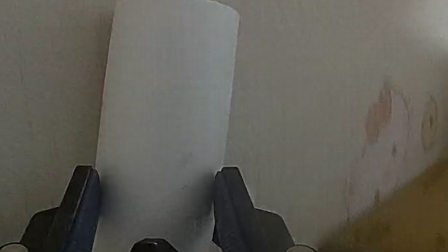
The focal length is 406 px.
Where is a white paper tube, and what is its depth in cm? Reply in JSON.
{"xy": [168, 125], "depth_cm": 12.5}
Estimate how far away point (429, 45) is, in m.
0.349
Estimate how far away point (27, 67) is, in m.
0.135
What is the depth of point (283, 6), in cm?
21.4
